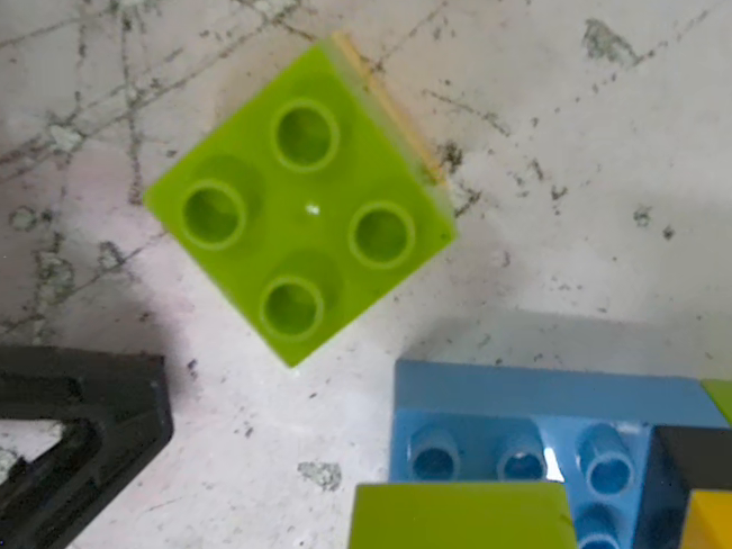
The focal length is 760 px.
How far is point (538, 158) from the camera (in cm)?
14.4
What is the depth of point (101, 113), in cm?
13.7
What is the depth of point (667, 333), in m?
0.156
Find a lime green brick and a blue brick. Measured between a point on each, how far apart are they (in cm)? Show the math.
Lime green brick: at (305, 203), depth ≈ 10.4 cm
Blue brick: at (485, 423), depth ≈ 13.6 cm
Difference in the image plane ≈ 4.3 cm
Depth difference = 13.6 - 10.4 = 3.2 cm
Total distance = sqrt(difference in the image plane^2 + depth difference^2) = sqrt(4.3^2 + 3.2^2) = 5.4 cm
